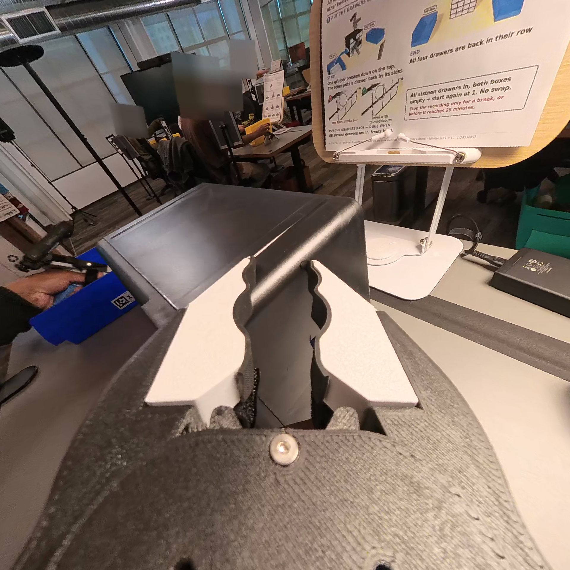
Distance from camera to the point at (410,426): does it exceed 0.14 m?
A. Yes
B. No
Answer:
B.
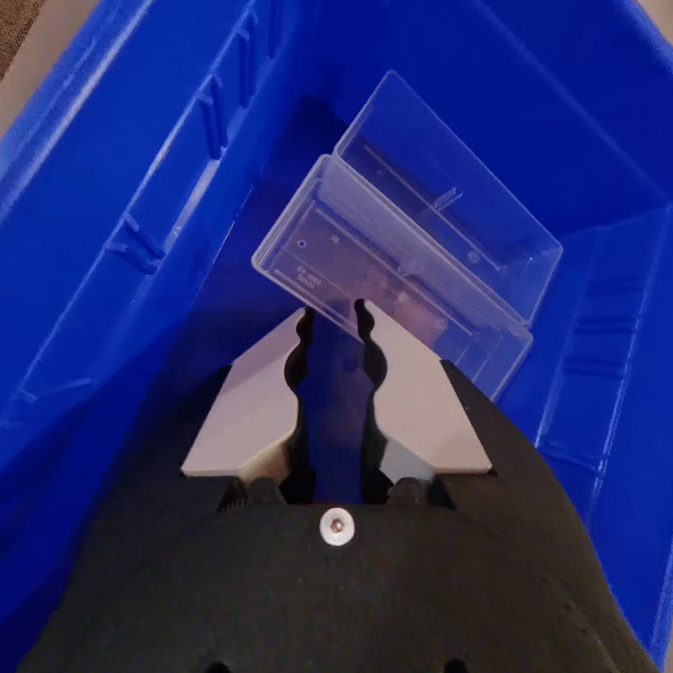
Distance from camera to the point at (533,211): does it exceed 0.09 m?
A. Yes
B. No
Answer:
A.
